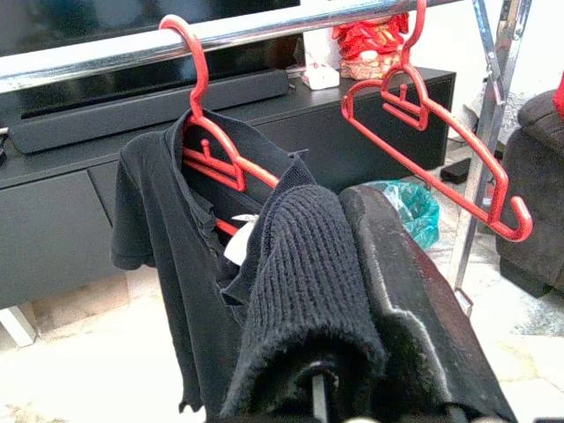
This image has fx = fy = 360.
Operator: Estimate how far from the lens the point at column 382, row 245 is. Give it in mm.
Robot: 66
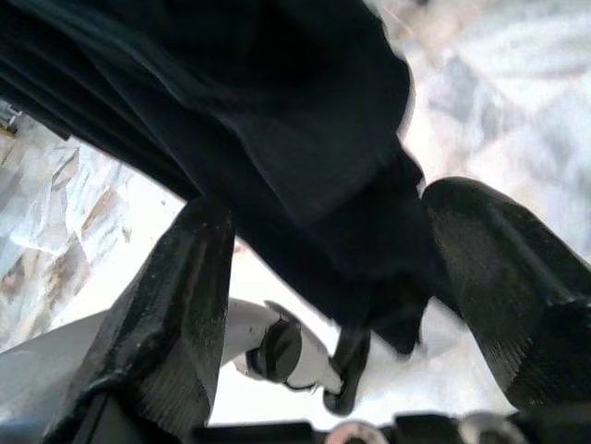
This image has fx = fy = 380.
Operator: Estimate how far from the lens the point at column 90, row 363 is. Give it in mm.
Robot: 61
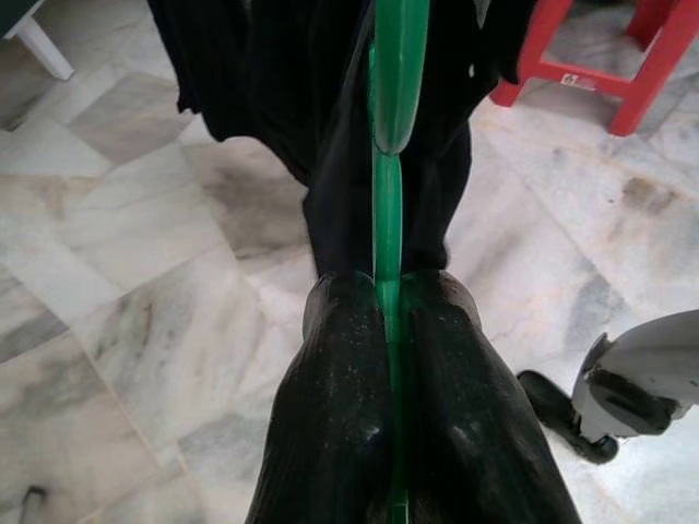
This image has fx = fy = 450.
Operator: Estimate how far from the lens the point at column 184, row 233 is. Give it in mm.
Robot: 912
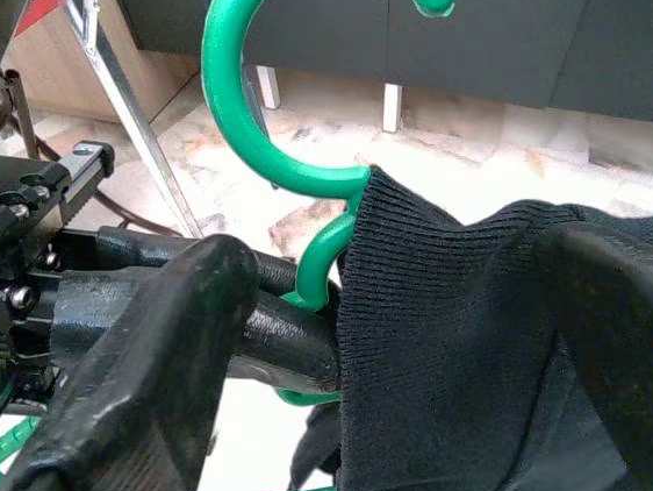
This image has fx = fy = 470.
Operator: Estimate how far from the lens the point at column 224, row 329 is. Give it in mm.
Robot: 80
